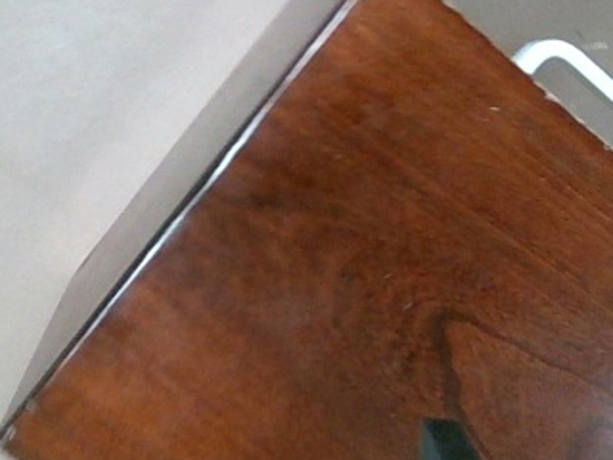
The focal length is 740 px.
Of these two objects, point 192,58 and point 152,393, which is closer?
point 152,393

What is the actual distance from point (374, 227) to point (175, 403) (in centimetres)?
11.1

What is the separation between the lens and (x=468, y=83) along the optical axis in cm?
29.6

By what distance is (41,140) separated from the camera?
0.477 meters

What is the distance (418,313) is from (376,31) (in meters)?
0.118

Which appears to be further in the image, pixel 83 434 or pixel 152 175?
pixel 152 175

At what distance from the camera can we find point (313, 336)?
12.39 inches

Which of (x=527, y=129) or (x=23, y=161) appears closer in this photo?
(x=527, y=129)

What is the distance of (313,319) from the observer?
313 mm

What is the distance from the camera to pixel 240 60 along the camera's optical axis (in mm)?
481

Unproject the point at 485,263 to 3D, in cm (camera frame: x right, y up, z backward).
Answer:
(7.4, -1.3, -31.8)

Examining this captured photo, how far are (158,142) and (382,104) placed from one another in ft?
0.769

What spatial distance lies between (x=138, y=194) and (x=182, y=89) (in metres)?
0.076

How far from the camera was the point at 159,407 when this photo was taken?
0.313m

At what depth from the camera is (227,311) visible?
0.306 m

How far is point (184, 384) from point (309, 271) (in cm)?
7.0

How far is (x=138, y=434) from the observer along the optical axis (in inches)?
12.41

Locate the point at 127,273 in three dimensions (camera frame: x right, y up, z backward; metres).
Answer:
(-0.073, -0.017, -0.300)

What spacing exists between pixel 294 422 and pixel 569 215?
0.475 ft

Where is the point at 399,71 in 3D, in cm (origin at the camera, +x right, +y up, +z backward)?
(3.6, 6.2, -29.1)

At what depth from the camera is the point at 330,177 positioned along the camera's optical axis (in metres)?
0.298

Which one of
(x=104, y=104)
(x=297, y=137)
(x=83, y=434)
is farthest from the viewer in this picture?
(x=104, y=104)

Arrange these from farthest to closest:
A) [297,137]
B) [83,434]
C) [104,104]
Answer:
[104,104]
[83,434]
[297,137]
